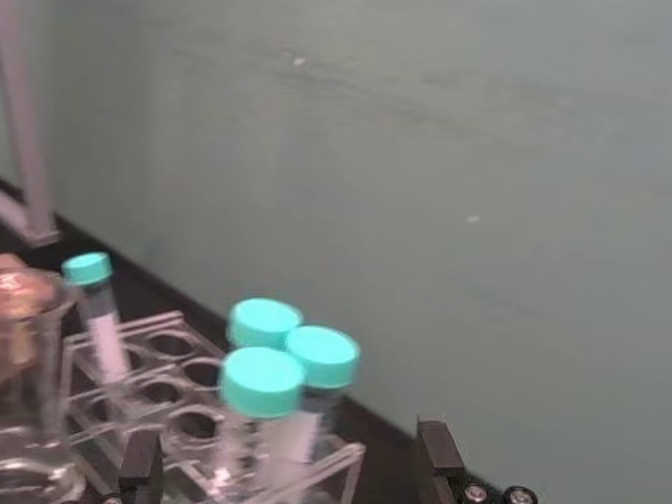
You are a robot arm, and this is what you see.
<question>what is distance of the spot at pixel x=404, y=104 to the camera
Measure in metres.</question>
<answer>The depth is 0.816 metres.</answer>
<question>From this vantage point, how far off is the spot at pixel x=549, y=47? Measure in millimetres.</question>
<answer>698 millimetres or so.</answer>
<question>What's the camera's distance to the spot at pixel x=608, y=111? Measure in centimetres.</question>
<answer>It's about 67.7 centimetres away.</answer>
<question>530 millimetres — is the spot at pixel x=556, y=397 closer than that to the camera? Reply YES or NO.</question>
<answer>NO</answer>
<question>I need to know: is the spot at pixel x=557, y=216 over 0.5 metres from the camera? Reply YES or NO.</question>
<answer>YES</answer>
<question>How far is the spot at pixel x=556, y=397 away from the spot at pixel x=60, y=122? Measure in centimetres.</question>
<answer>About 111.3 centimetres apart.</answer>
